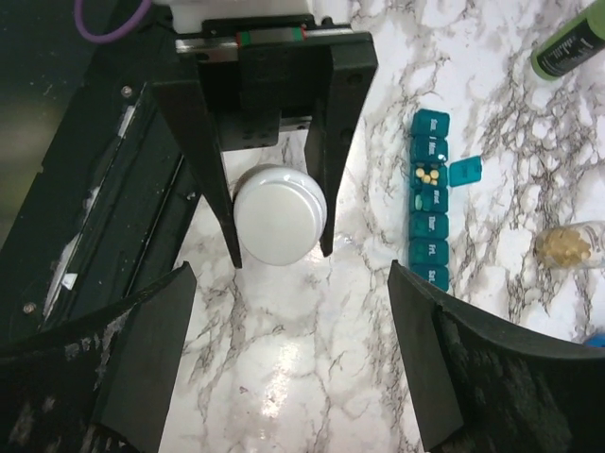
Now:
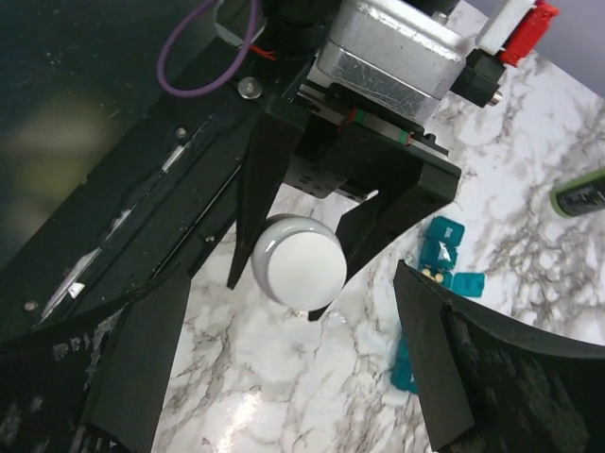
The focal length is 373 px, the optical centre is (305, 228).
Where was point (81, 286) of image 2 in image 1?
[74, 276]
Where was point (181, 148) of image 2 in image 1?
[133, 108]
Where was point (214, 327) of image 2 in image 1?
[220, 281]
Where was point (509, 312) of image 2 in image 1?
[511, 192]
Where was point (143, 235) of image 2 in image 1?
[120, 209]
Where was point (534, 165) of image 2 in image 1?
[508, 32]
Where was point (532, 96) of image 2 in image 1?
out of view
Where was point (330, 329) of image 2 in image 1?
[337, 253]
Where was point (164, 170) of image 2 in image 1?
[122, 136]
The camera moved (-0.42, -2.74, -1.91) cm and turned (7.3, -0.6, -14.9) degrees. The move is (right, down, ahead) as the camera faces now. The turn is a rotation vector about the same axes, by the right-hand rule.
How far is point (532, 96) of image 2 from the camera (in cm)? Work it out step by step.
Match in image 1: out of view, so can't triangulate
Estimated depth ≈ 54.3 cm
